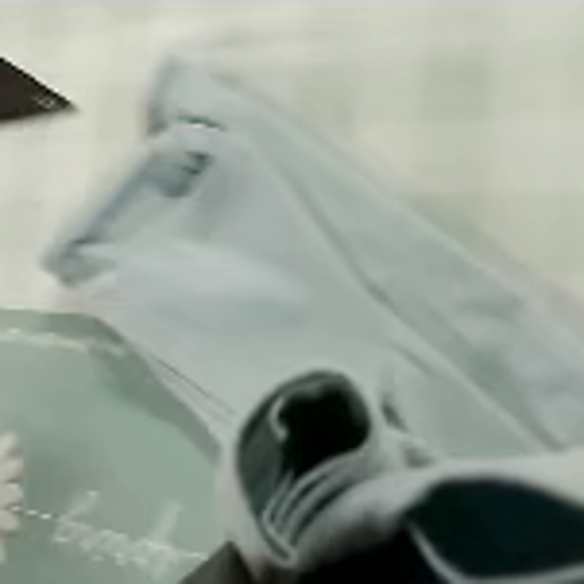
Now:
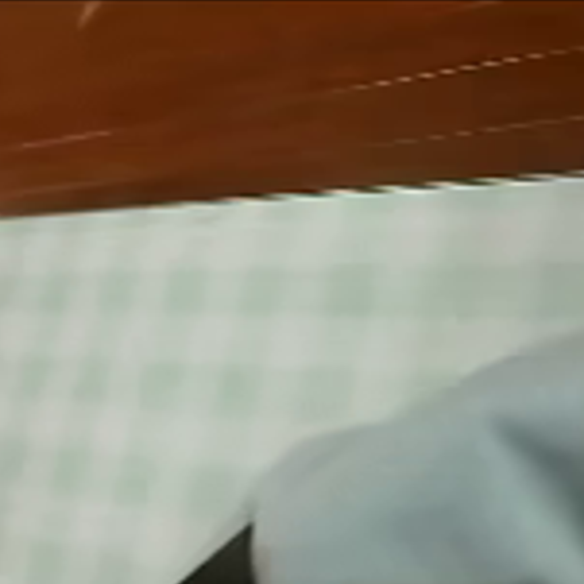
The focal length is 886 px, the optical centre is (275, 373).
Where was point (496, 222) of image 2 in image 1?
out of view
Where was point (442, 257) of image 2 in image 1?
out of view
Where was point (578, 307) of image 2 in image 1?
out of view
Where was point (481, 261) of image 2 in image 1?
out of view
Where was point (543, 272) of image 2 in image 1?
out of view
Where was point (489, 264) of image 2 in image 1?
out of view
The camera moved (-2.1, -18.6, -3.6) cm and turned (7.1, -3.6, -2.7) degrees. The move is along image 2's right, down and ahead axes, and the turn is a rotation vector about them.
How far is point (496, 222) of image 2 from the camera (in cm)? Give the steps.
Same point in image 1: out of view, so can't triangulate
Estimated depth ≈ 59.3 cm
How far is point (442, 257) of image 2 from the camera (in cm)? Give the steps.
Same point in image 1: out of view, so can't triangulate
Estimated depth ≈ 60.9 cm
